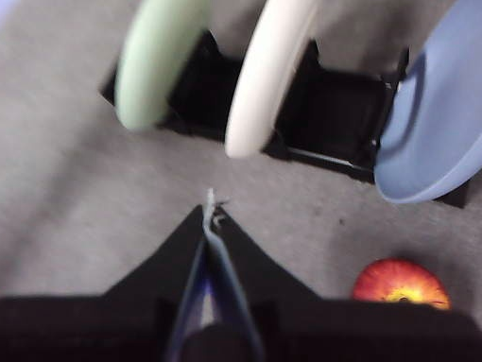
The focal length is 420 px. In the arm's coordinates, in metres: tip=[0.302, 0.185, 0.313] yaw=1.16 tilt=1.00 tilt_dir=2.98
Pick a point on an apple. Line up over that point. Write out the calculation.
Apple: pixel (392, 279)
Going straight down, the gripper lands at: (332, 344)
Offset right in the picture ~ 0.056 m
Offset up in the picture ~ 0.034 m
Picture right, in the arm's axes = (cos(yaw), sin(yaw)) = (cos(1.16), sin(1.16)) = (0.399, 0.917)
Picture up, in the arm's axes = (-sin(yaw), cos(yaw)) = (-0.917, 0.399)
Move = offset right * picture right + offset up * picture up = 0.056 * (0.399, 0.917) + 0.034 * (-0.917, 0.399) = (-0.009, 0.065) m
Goal = tip + move = (0.302, 0.185) + (-0.009, 0.065) = (0.293, 0.250) m
Distance to move = sqrt((-0.009)**2 + 0.065**2) = 0.066 m
Lined up already (within 0.02 m)? 0.066 >= 0.02, so no
